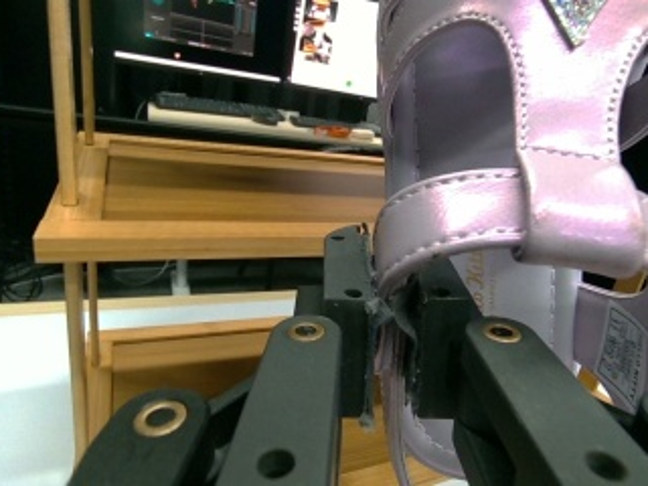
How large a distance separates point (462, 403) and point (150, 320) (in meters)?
0.43

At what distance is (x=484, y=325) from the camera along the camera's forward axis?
7.5 centimetres

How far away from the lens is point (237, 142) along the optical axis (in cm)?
114.8

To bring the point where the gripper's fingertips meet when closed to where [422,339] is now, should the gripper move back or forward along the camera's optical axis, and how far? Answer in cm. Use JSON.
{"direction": "back", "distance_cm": 3.3}

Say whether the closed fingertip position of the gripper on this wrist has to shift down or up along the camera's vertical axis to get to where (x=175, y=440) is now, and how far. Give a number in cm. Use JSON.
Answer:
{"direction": "down", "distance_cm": 1.7}

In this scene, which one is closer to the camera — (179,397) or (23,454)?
(179,397)

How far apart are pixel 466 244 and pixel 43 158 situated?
1.96m

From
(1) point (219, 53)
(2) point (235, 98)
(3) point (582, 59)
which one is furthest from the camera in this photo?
(2) point (235, 98)

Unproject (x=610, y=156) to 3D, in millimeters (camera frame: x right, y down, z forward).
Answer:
(49, -15, 73)

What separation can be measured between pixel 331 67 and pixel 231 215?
162.3 cm

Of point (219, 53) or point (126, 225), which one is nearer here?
point (126, 225)

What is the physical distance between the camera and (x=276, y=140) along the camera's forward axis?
1.18m

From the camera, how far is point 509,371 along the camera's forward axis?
64 mm

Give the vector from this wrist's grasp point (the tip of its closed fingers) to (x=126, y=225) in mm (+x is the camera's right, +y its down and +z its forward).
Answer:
(-94, -14, 69)

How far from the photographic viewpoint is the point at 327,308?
0.08m

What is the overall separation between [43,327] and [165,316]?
4.22 inches

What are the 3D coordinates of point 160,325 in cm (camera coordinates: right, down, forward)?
(-16.4, 8.3, 45.0)

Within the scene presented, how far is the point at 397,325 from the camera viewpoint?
0.09 metres

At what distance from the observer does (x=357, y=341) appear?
83 mm

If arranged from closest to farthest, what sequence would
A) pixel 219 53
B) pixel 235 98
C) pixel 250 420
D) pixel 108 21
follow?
pixel 250 420 < pixel 108 21 < pixel 219 53 < pixel 235 98

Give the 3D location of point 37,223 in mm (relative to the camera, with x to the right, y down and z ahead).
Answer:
(-1125, -75, 1761)

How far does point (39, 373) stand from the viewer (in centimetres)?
36.0

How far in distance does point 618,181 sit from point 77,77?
175.9cm

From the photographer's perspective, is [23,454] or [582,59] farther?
[23,454]

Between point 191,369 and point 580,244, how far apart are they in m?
0.37

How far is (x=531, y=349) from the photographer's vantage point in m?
0.07

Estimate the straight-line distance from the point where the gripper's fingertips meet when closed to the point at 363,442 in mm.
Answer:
267
